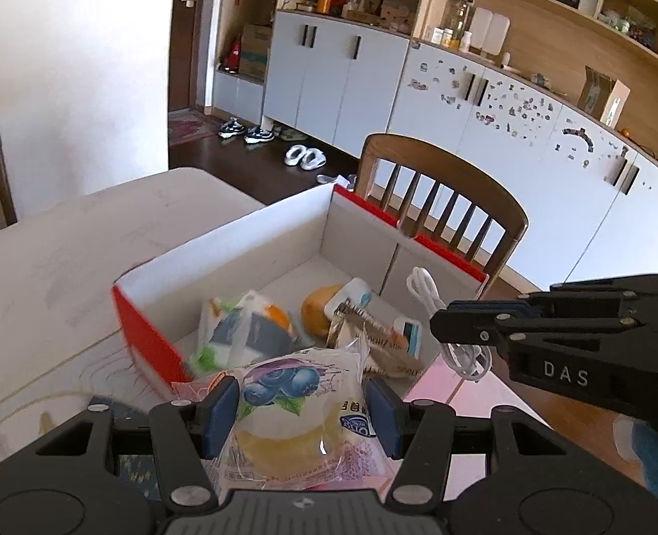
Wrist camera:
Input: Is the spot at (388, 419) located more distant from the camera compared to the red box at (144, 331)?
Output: no
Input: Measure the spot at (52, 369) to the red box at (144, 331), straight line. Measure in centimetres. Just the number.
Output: 15.0
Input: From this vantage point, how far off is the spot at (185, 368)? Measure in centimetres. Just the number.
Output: 21.7
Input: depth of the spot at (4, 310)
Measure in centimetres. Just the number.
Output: 29.4
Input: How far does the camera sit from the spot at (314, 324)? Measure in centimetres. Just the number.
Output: 36.1
